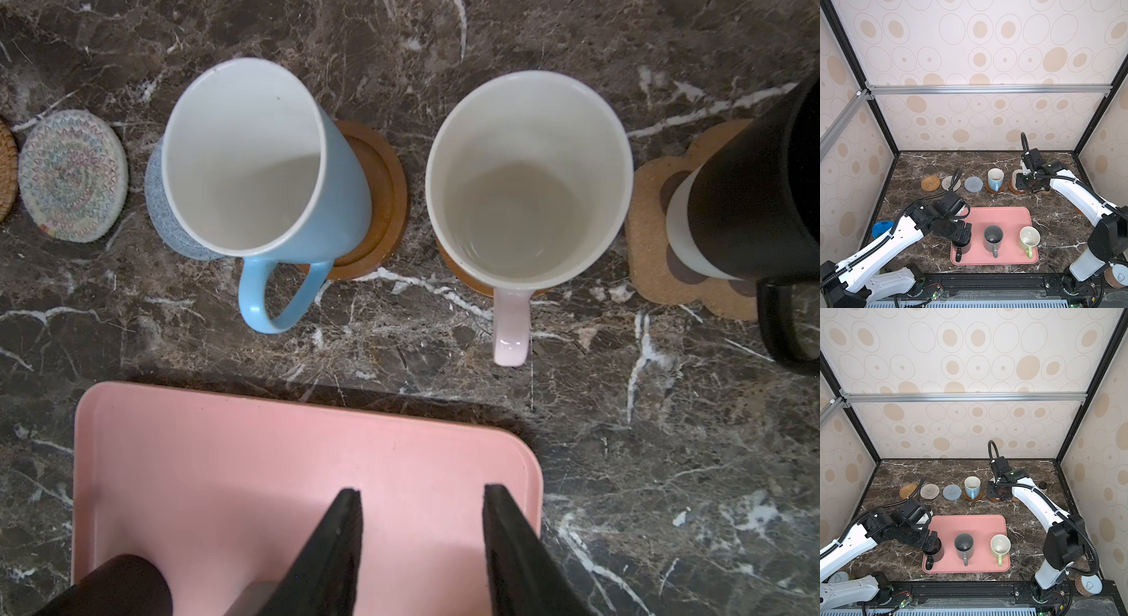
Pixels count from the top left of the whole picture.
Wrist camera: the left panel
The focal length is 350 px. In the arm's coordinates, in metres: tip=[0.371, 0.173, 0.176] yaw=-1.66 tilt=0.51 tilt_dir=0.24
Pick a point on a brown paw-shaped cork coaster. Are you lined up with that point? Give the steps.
Brown paw-shaped cork coaster: at (649, 269)
Going straight down, the gripper lands at: (459, 383)
Gap right in the image: about 0.126 m
Gap up in the image: about 0.075 m
Image right, in the arm's axes = (cos(yaw), sin(yaw)) = (cos(-1.66), sin(-1.66)) = (-0.089, -0.996)
Image up, in the arm's axes = (-sin(yaw), cos(yaw)) = (0.996, -0.089)
Move = gap right * image right + gap up * image up = 0.126 * (-0.089, -0.996) + 0.075 * (0.996, -0.089) = (0.063, -0.132) m
New position = tip + move = (0.371, 0.173) + (0.063, -0.132) = (0.434, 0.041) m
Distance to move = sqrt(0.063^2 + (-0.132)^2) = 0.146 m
Lined up (within 0.02 m)? 0.146 >= 0.02, so no
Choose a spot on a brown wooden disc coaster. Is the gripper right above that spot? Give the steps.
Brown wooden disc coaster: at (384, 205)
Going straight down, the gripper lands at: (459, 383)
Gap right in the image: about -0.053 m
Gap up in the image: about 0.122 m
Image right, in the arm's axes = (cos(yaw), sin(yaw)) = (cos(-1.66), sin(-1.66)) = (-0.089, -0.996)
Image up, in the arm's axes = (-sin(yaw), cos(yaw)) = (0.996, -0.089)
Move = gap right * image right + gap up * image up = -0.053 * (-0.089, -0.996) + 0.122 * (0.996, -0.089) = (0.126, 0.042) m
New position = tip + move = (0.371, 0.173) + (0.126, 0.042) = (0.497, 0.215) m
Distance to move = sqrt(0.126^2 + 0.042^2) = 0.133 m
Lined up (within 0.02 m)? 0.133 >= 0.02, so no
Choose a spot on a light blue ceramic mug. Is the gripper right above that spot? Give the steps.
Light blue ceramic mug: at (249, 160)
Going straight down, the gripper lands at: (459, 383)
Gap right in the image: about -0.118 m
Gap up in the image: about 0.132 m
Image right, in the arm's axes = (cos(yaw), sin(yaw)) = (cos(-1.66), sin(-1.66)) = (-0.089, -0.996)
Image up, in the arm's axes = (-sin(yaw), cos(yaw)) = (0.996, -0.089)
Move = gap right * image right + gap up * image up = -0.118 * (-0.089, -0.996) + 0.132 * (0.996, -0.089) = (0.142, 0.106) m
New position = tip + move = (0.371, 0.173) + (0.142, 0.106) = (0.513, 0.279) m
Distance to move = sqrt(0.142^2 + 0.106^2) = 0.177 m
Lined up (within 0.02 m)? 0.177 >= 0.02, so no
